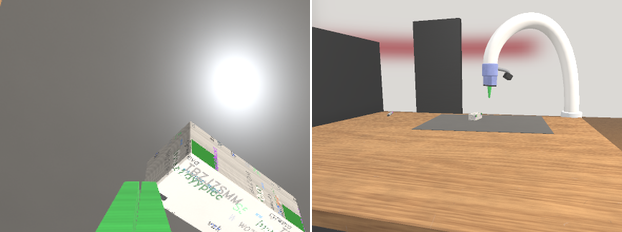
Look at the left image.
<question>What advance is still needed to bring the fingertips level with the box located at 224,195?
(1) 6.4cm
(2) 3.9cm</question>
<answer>1</answer>
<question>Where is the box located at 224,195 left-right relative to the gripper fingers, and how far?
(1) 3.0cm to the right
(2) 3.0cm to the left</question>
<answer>1</answer>
